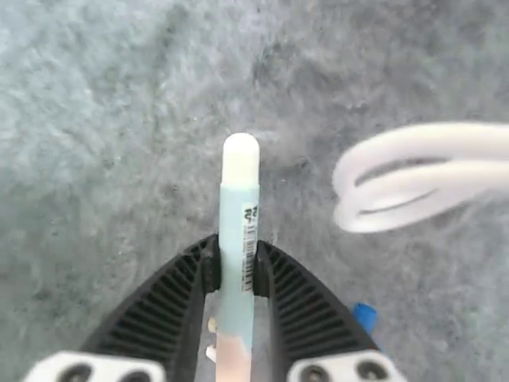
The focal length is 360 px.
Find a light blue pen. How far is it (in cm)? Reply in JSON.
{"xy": [239, 208], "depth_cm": 12.3}
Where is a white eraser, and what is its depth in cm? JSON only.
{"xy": [241, 149], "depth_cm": 12.0}
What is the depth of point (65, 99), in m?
0.151
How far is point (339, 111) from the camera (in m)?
0.154
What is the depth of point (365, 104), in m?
0.154
